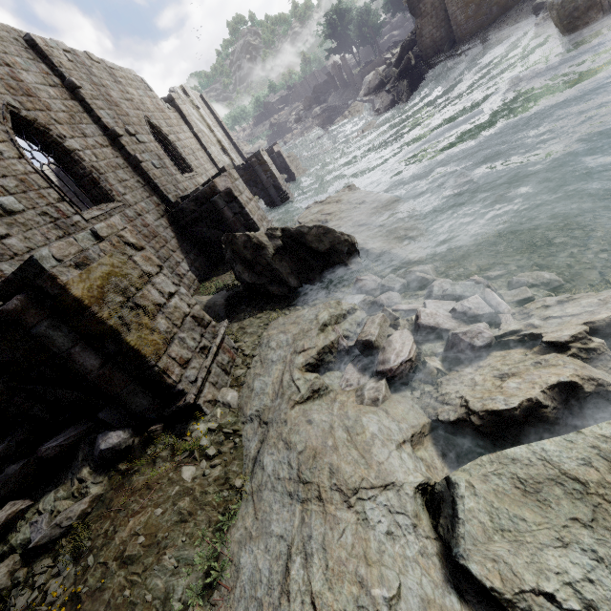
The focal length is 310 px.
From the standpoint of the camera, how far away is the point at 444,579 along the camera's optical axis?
2.68 m

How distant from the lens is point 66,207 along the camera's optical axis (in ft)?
27.3

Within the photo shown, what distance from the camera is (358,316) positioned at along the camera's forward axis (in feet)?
22.1

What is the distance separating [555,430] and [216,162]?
22.8 meters

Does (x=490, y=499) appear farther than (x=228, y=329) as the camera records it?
No

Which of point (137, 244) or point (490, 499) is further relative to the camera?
point (137, 244)

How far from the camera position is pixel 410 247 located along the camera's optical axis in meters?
8.51

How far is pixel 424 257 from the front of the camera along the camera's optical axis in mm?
8258

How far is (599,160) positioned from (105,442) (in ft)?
43.7

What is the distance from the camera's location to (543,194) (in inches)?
330

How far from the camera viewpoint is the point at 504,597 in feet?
7.66

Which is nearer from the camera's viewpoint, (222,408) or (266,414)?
(266,414)

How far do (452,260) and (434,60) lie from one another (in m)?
34.5

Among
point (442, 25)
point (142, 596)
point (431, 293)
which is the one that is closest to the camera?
point (142, 596)

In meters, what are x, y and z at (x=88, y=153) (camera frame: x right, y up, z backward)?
(-7.20, 5.05, -10.12)

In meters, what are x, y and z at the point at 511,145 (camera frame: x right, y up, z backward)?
(8.27, 6.43, -12.28)

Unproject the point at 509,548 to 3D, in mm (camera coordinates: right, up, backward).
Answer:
(1654, -1971, -2479)

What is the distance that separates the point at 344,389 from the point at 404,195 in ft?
34.4

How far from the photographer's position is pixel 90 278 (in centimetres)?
466

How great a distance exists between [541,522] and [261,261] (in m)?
7.53

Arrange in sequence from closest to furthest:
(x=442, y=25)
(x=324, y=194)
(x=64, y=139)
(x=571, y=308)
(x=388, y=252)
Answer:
(x=571, y=308) < (x=388, y=252) < (x=64, y=139) < (x=324, y=194) < (x=442, y=25)

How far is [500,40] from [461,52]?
4.98m

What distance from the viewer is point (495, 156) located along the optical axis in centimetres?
1213
